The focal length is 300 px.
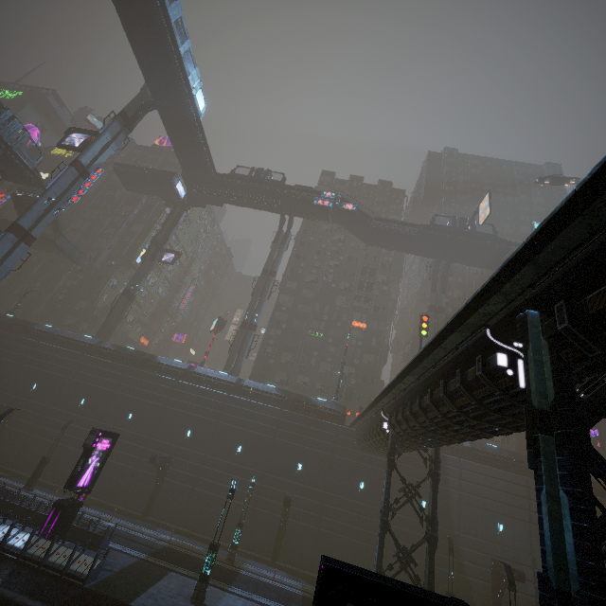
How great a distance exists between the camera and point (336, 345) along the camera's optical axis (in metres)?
47.0

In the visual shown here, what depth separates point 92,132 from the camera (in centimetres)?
3391

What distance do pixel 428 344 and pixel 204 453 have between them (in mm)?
27537

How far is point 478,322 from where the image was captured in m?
8.82

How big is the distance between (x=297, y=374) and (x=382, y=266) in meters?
24.9

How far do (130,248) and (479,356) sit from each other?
61.9m

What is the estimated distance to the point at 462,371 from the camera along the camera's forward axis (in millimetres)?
9641

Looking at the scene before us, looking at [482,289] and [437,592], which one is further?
[437,592]

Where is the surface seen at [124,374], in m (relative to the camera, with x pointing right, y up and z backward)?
(-19.86, -7.96, -33.72)

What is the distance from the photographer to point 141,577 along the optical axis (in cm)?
1636

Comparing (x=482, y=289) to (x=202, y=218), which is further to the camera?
(x=202, y=218)

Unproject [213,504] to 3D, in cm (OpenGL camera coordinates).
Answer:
(-817, -1837, -2766)

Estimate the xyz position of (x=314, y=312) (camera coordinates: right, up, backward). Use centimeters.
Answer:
(188, -158, -4803)

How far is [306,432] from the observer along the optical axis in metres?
30.5

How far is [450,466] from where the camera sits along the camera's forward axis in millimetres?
29109

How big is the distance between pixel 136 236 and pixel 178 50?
113ft

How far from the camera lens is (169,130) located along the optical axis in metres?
40.7

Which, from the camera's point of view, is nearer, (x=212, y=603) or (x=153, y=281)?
(x=212, y=603)

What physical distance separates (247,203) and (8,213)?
52.6 metres

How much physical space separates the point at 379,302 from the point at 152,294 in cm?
4810

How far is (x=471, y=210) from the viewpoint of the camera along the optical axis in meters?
59.7

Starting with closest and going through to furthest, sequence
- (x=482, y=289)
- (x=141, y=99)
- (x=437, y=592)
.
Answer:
(x=482, y=289)
(x=437, y=592)
(x=141, y=99)

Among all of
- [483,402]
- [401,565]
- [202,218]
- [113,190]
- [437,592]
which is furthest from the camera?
[202,218]
